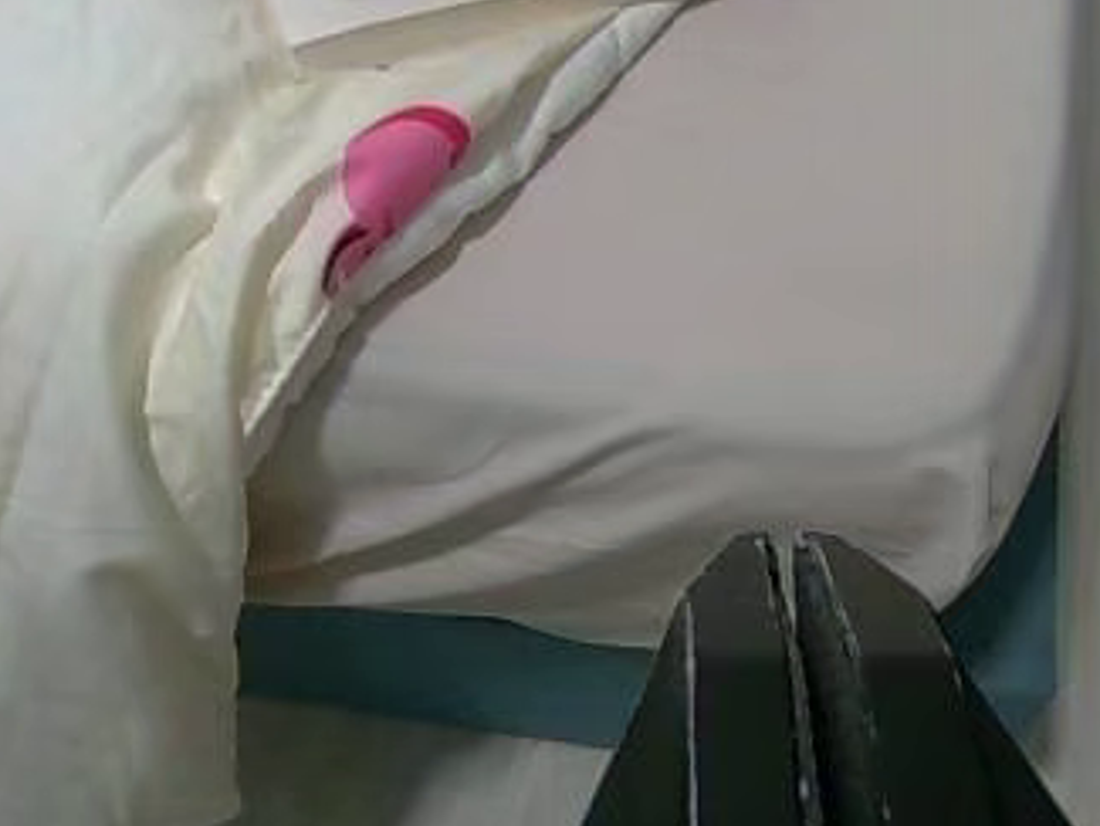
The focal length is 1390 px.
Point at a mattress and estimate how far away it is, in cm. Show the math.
Location: (776, 296)
Edges: (631, 75), (1059, 396)
Apparent size = √((1059 − 631)² + (396 − 75)²) = 535 px
Actual size ≈ 18.9 cm
Depth = focal length × actual size ÷ apparent size = 1390 × 18.9 ÷ 535 = 49.1 cm
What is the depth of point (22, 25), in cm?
44.1
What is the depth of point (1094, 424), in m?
0.86
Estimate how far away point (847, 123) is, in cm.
49.2
